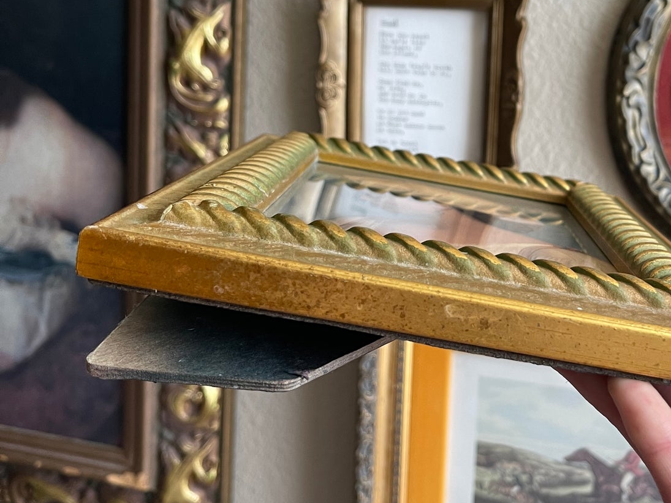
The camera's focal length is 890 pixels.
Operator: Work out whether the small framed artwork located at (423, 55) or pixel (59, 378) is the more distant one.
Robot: pixel (59, 378)
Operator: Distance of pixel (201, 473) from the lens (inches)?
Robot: 31.0 in
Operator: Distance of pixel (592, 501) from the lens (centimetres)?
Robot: 72.2 cm
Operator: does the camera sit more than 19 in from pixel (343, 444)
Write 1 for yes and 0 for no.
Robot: 1
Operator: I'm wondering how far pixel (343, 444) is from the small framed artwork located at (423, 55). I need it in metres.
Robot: 0.339 m
